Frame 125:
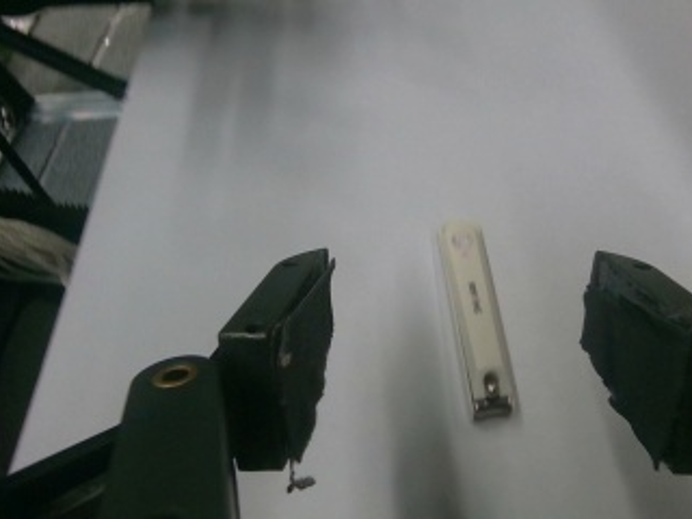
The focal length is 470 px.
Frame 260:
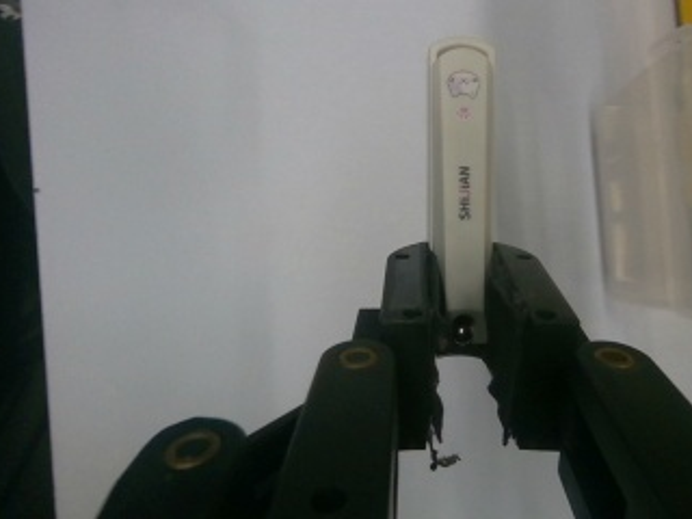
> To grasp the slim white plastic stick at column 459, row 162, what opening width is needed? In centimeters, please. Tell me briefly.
I'd estimate 1.1 cm.
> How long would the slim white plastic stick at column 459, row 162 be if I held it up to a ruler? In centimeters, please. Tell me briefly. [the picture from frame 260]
around 5.2 cm
